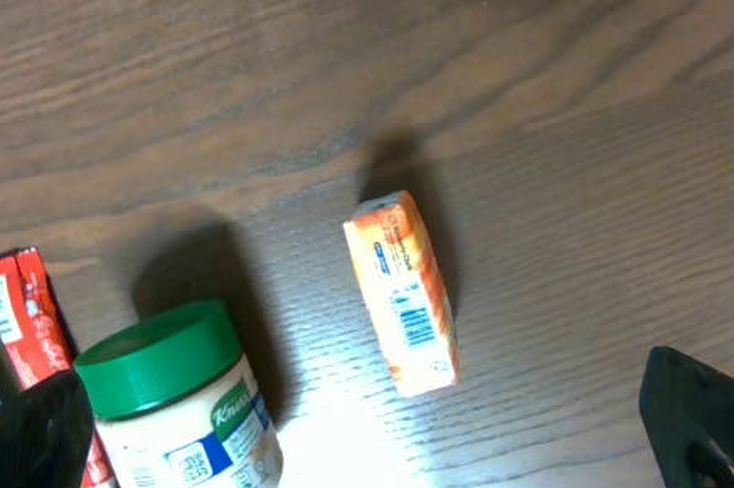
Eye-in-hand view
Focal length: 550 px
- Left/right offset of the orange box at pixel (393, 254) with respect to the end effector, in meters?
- 0.015 meters to the right
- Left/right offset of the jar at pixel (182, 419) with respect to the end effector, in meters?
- 0.065 meters to the left
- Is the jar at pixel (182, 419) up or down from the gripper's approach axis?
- down
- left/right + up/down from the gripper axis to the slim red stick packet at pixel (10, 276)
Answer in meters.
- 0.170 meters to the left, 0.071 meters down
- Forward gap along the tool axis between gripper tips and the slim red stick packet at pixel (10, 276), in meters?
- 0.157 meters
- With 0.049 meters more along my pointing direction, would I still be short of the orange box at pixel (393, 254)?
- yes
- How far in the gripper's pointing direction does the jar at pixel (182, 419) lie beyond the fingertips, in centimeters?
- 8.4 centimeters
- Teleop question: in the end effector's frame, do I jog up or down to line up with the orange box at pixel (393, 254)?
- down
